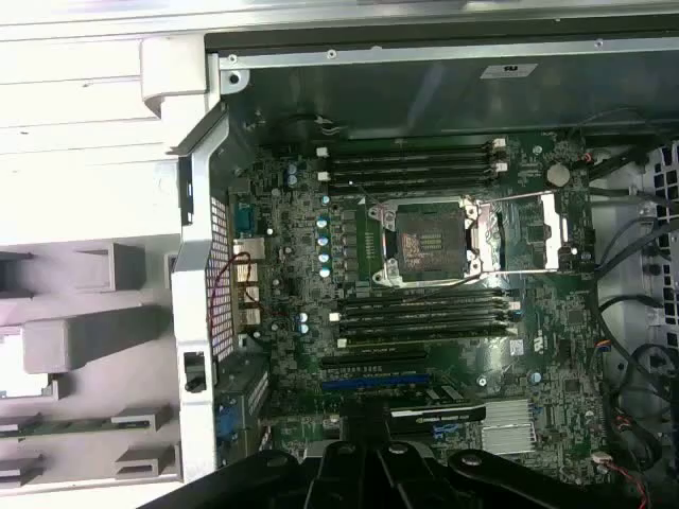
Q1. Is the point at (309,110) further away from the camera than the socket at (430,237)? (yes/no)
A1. no

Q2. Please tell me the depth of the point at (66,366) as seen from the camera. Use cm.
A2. about 22.7 cm

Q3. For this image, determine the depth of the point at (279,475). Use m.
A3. about 0.102 m

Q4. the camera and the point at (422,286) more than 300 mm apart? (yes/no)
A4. yes

